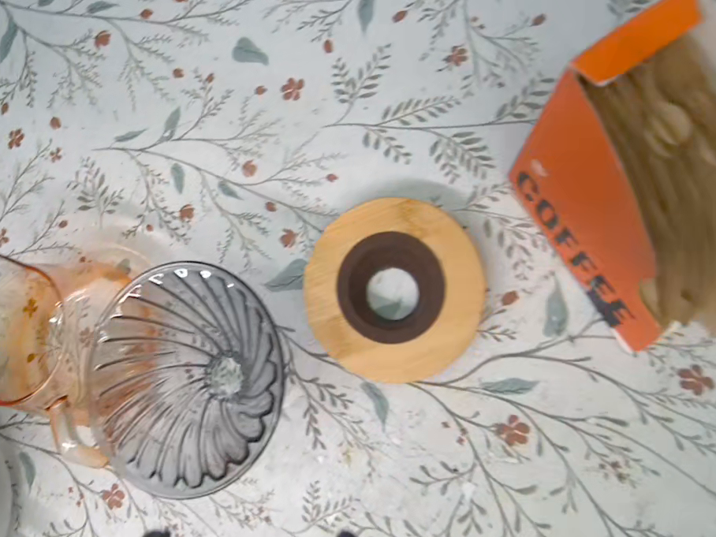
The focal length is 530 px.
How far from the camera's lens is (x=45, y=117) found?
0.391 m

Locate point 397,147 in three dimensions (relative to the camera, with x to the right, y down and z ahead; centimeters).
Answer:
(2.1, -7.3, 35.3)

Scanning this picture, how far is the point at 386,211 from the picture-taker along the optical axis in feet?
1.043

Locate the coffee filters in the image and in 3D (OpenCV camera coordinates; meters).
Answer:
[684, 158], at (0.121, -0.040, 0.232)

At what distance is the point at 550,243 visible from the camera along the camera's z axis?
32.9 centimetres

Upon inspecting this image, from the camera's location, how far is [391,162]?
0.351m

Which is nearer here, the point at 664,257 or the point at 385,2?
the point at 664,257

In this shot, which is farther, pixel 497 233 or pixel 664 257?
pixel 497 233

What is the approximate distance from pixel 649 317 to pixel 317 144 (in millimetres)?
205

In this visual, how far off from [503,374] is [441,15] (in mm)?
218

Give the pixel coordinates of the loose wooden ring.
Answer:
(450, 295)

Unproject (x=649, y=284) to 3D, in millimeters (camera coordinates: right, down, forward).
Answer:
(123, 6, 263)

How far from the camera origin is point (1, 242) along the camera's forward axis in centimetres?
37.6

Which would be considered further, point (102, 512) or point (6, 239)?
point (6, 239)

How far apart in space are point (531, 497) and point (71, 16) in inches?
18.25

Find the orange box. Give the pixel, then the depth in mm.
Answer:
(586, 206), 270 mm

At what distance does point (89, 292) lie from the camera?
358 millimetres

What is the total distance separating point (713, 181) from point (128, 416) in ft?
0.927

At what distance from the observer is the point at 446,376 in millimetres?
324

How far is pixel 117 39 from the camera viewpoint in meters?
0.395
